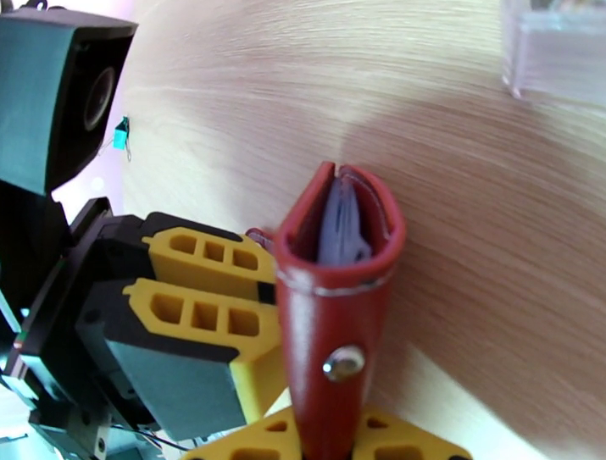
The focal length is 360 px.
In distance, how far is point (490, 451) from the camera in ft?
0.272

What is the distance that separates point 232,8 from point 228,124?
0.223 ft

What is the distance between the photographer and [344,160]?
0.117 metres

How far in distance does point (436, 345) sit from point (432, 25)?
9.2 centimetres

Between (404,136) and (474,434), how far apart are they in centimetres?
9.4

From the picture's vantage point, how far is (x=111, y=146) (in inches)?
21.08

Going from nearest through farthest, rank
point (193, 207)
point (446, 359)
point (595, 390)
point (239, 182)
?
point (595, 390) < point (446, 359) < point (239, 182) < point (193, 207)

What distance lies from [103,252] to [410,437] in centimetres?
11.2

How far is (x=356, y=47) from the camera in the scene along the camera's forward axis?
10.3 centimetres

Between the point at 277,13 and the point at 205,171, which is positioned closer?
the point at 277,13

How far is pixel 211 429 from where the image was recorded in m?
0.105

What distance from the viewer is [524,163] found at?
6.9cm

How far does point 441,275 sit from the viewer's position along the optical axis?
0.307 ft

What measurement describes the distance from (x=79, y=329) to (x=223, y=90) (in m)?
0.145

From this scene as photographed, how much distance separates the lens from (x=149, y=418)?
111 millimetres

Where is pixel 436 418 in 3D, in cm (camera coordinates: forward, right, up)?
(10.0, 4.4, -6.2)

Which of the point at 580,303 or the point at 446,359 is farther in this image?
the point at 446,359

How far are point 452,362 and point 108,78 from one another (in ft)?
0.415

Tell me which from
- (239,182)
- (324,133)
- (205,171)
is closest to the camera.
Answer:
(324,133)

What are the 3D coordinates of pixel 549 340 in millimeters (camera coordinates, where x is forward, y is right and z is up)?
(68, 60, -27)

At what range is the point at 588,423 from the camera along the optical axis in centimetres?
5.6

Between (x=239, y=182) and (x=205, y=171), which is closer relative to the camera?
(x=239, y=182)

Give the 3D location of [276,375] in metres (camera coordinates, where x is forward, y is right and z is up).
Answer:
(0.103, -0.008, -0.045)
